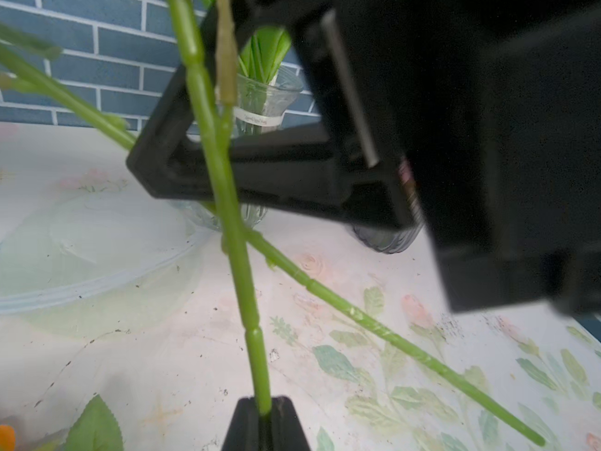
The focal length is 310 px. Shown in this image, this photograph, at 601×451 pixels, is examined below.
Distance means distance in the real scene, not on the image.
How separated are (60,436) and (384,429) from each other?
271mm

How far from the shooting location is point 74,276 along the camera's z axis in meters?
0.279

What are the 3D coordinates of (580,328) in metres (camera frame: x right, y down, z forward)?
(0.460, 0.160, 0.578)

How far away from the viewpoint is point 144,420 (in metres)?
0.225

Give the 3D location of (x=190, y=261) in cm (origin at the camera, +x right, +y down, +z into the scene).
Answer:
(-12.9, 4.0, 34.5)

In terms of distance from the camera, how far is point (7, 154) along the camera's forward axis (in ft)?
1.128

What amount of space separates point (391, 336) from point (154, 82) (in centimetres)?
47.8

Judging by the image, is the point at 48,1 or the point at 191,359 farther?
the point at 48,1

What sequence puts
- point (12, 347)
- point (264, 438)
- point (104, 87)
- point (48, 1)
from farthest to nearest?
point (104, 87), point (48, 1), point (12, 347), point (264, 438)

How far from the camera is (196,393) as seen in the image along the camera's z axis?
9.96 inches

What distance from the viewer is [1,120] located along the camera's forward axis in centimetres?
39.1

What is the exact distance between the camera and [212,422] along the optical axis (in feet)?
0.799

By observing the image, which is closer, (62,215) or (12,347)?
(12,347)

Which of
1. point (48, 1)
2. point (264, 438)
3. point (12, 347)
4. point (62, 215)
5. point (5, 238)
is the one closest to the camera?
point (264, 438)

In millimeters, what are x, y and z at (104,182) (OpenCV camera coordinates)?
(-258, -53, 378)

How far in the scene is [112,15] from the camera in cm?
38.4

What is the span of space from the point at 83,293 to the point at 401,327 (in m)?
0.362

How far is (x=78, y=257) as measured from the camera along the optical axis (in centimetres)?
29.4

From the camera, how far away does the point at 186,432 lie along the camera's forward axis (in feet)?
0.758

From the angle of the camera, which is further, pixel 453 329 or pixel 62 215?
pixel 453 329

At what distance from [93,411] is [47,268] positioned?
0.169 m

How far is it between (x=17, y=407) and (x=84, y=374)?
0.143ft

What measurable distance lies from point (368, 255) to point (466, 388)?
0.624 feet
